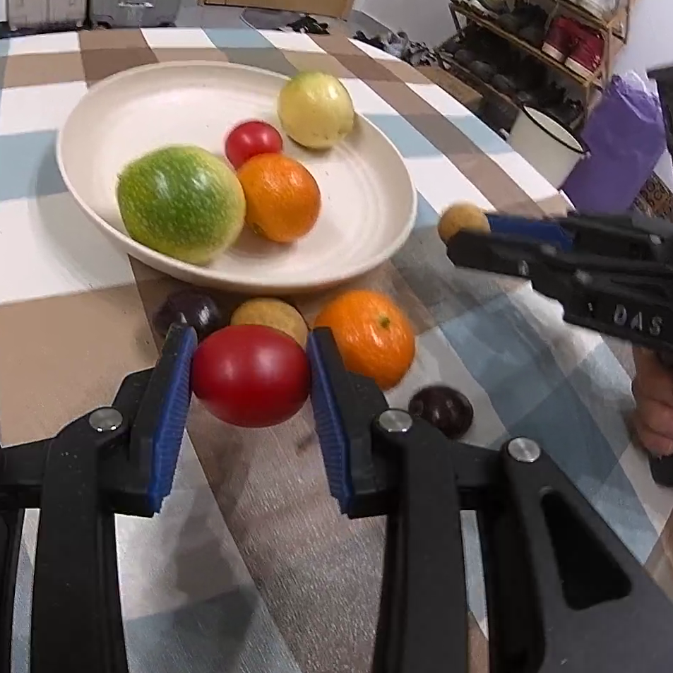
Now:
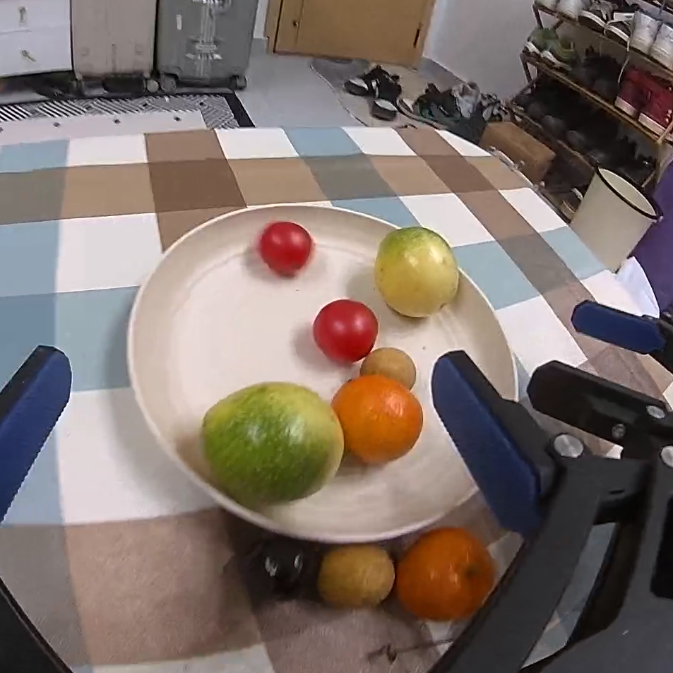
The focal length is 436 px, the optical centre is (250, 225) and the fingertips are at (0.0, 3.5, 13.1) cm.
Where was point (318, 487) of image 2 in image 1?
[223, 234]
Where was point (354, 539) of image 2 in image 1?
[261, 281]
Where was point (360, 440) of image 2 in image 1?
[262, 208]
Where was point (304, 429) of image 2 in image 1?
[205, 171]
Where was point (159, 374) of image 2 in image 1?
[86, 177]
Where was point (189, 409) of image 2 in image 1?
[111, 201]
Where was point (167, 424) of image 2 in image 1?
[92, 205]
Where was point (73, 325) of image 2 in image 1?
[9, 156]
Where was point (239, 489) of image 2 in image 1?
[149, 227]
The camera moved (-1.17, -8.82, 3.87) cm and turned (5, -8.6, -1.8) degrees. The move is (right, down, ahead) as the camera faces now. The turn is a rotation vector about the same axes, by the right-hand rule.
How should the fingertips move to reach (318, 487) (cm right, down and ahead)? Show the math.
In image 1: (223, 234)
Lens distortion: too large to triangulate
Depth: about 15.6 cm
Right of the camera: about 2.8 cm
Down from the camera: about 10.9 cm
From the fingertips = (right, down, depth) - fingertips = (2.8, 10.9, 15.6) - (0.0, 3.5, 13.1) = (2.8, 7.4, 2.5) cm
Would the fingertips close on that exact spot? no
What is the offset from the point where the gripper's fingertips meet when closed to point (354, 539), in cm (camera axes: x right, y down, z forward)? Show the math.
In image 1: (261, 281)
Lens distortion: too large to triangulate
Depth: about 14.1 cm
Right of the camera: about 4.3 cm
Down from the camera: about 12.9 cm
From the fingertips = (right, down, depth) - fingertips = (4.3, 12.9, 14.1) - (0.0, 3.5, 13.1) = (4.3, 9.4, 1.0) cm
Would the fingertips close on that exact spot? no
